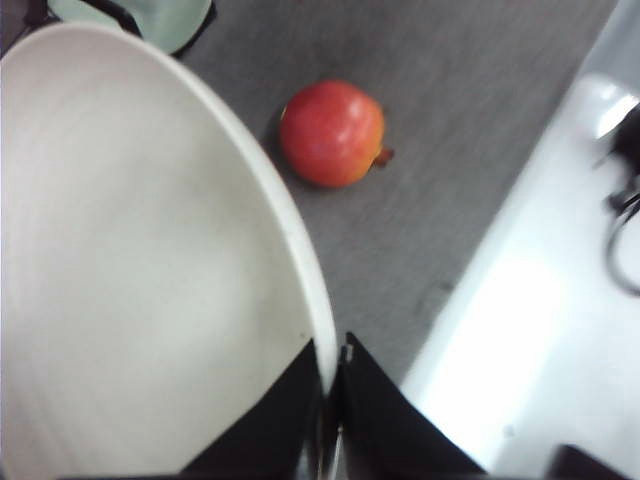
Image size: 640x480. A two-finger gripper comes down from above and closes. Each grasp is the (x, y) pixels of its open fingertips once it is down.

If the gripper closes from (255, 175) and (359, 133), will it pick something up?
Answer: No

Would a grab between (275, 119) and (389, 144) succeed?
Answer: Yes

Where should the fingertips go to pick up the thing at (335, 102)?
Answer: [[273, 130], [389, 141]]

